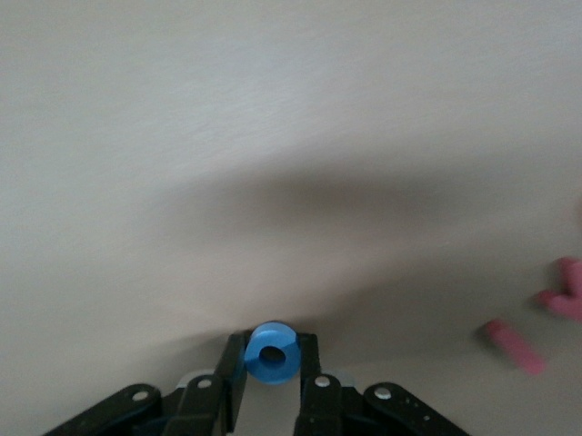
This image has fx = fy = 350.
Measure the surface at (183, 194) to the surface at (234, 32), straight line. Report lengths in m. Tell me briefly.
=> Straight line: 0.067 metres.
Tell me the distance from the camera to the surface at (508, 348). Report lengths in m. Tell me briefly.
=> 0.155 metres or so.
Can you tell how far the surface at (192, 333) is from the camera (m)? Tell me briefly.
=> Roughly 0.160 metres from the viewpoint.
At what distance from the camera does the surface at (183, 194) appear (m)? Tell me briefly.
=> Approximately 0.147 metres.
Camera distance of the surface at (234, 32) (m)? Tell me briefly.
=> Its depth is about 0.135 metres.
How far would I have to move to get from the surface at (508, 348) to the surface at (192, 333) in a straight line (m)? Tell me briefly.
=> Somewhere around 0.142 metres.
Say the depth of the surface at (28, 381). Report lengths in m. Tell me briefly.
=> The surface at (28, 381) sits about 0.166 metres away.
